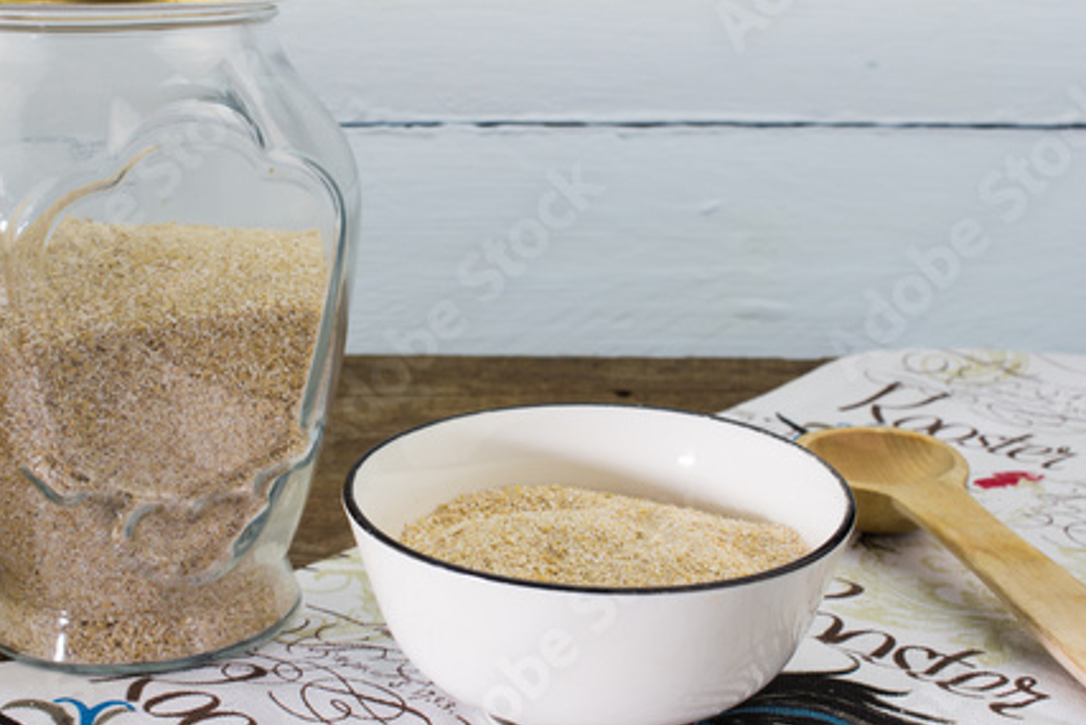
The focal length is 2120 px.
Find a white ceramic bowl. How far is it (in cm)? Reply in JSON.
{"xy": [598, 629], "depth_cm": 47.0}
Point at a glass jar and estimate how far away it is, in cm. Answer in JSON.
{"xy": [120, 288], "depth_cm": 53.2}
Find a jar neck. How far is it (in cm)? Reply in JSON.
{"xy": [110, 16], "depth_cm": 52.9}
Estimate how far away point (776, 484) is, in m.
0.547
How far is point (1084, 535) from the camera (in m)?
0.633
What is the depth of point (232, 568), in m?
0.567
